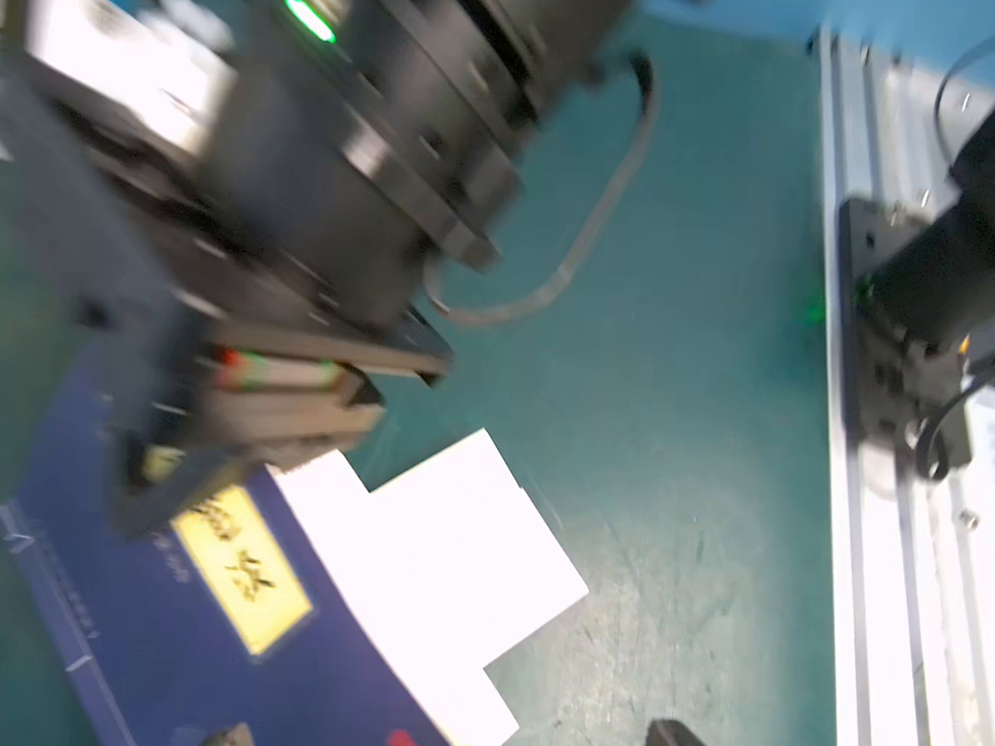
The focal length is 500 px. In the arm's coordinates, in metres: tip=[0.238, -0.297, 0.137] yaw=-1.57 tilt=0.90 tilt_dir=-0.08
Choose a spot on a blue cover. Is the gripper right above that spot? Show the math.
Blue cover: at (164, 675)
Going straight down, the gripper lands at: (425, 687)
Gap right in the picture ≈ -0.089 m
Gap up in the picture ≈ 0.005 m
Picture right, in the arm's axes = (cos(yaw), sin(yaw)) = (cos(-1.57), sin(-1.57)) = (0.001, -1.000)
Picture up, in the arm's axes = (-sin(yaw), cos(yaw)) = (1.000, 0.001)
Move = gap right × picture right + gap up × picture up = -0.089 × (0.001, -1.000) + 0.005 × (1.000, 0.001) = (0.005, 0.089) m
New position = tip + move = (0.238, -0.297) + (0.005, 0.089) = (0.243, -0.208) m
Distance to move = √(0.005² + 0.089²) = 0.089 m
Lined up (within 0.02 m)? 0.089 ≥ 0.02, so no
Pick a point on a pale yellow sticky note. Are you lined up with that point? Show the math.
Pale yellow sticky note: at (224, 534)
Going straight down, the gripper lands at: (425, 687)
Gap right in the picture ≈ -0.066 m
Gap up in the picture ≈ 0.042 m
Picture right, in the arm's axes = (cos(yaw), sin(yaw)) = (cos(-1.57), sin(-1.57)) = (0.001, -1.000)
Picture up, in the arm's axes = (-sin(yaw), cos(yaw)) = (1.000, 0.001)
Move = gap right × picture right + gap up × picture up = -0.066 × (0.001, -1.000) + 0.042 × (1.000, 0.001) = (0.042, 0.066) m
New position = tip + move = (0.238, -0.297) + (0.042, 0.066) = (0.280, -0.231) m
Distance to move = √(0.042² + 0.066²) = 0.078 m
Lined up (within 0.02 m)? 0.078 ≥ 0.02, so no
